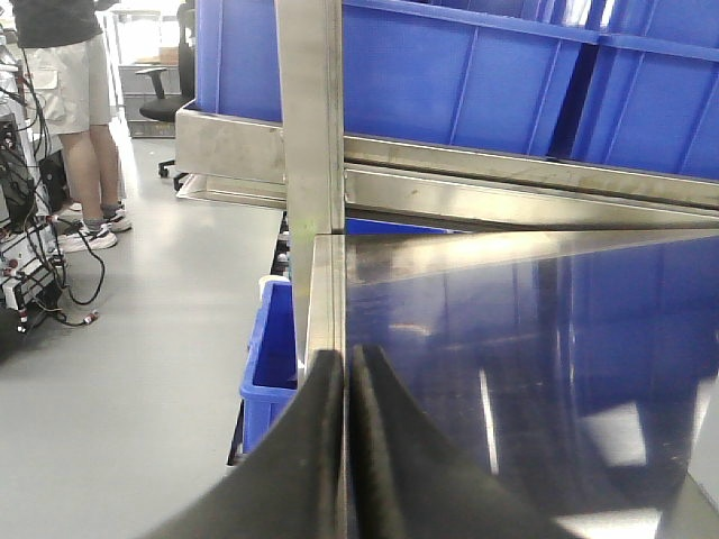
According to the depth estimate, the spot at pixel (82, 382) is 1.7 m from the camera.
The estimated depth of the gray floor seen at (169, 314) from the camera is 2.1 m.
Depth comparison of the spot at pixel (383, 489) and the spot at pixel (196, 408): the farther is the spot at pixel (196, 408).
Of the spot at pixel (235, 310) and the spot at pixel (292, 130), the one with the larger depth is the spot at pixel (235, 310).
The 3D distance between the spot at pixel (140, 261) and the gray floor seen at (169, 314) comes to 0.5 m.
